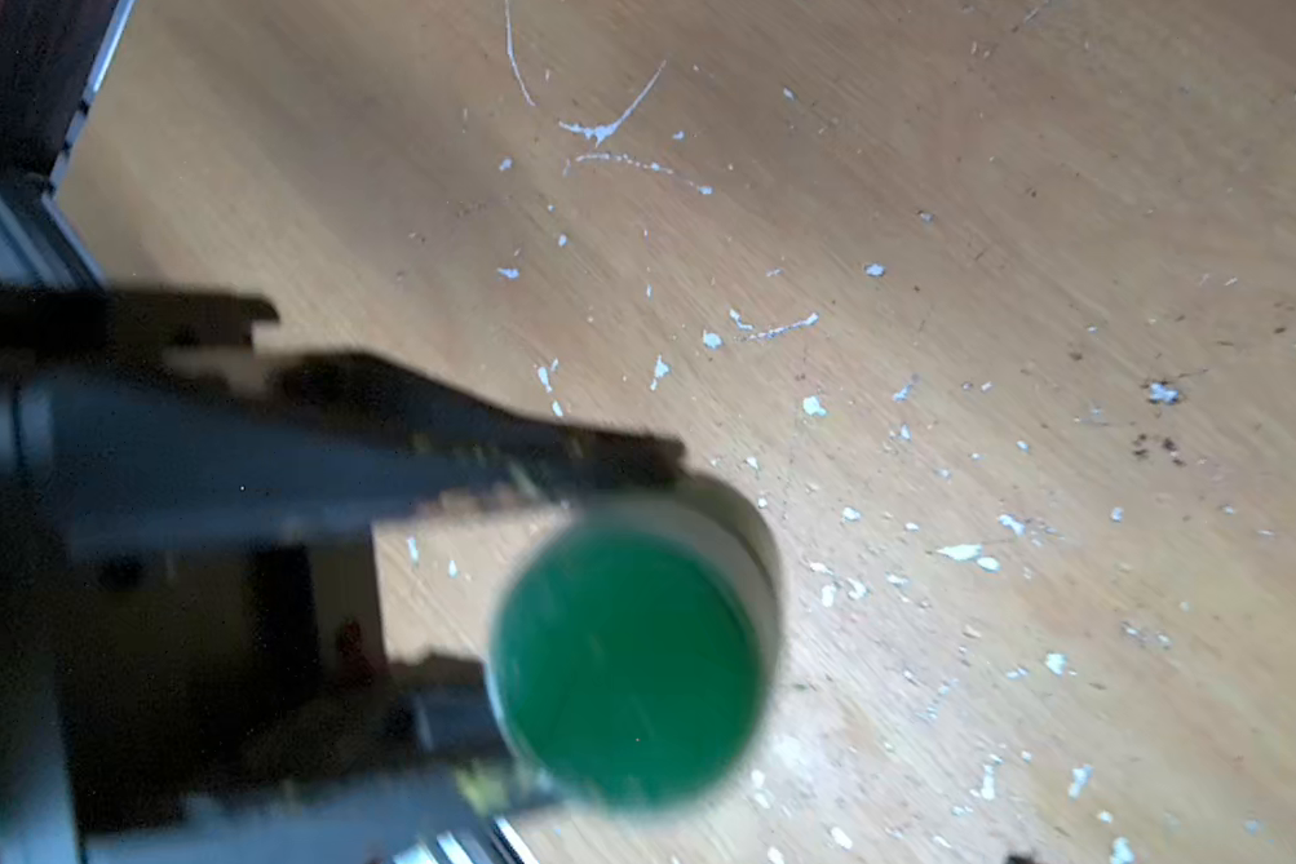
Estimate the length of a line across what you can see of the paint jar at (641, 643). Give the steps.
Physical size ≈ 3.1 cm
Edge pixels: (489, 643), (778, 643)
Apparent size = 778 - 489 = 289 px
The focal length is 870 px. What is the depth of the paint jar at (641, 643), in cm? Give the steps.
Depth = focal length × physical size / apparent size = 870 × 3.1 / 289 = 9.3 cm
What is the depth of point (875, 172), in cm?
31.7
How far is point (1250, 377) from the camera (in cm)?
26.8
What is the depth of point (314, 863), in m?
0.113
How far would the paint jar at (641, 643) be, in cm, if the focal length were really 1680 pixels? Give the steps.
Depth = focal length × physical size / apparent size = 1680 × 3.1 / 289 = 18.0 cm
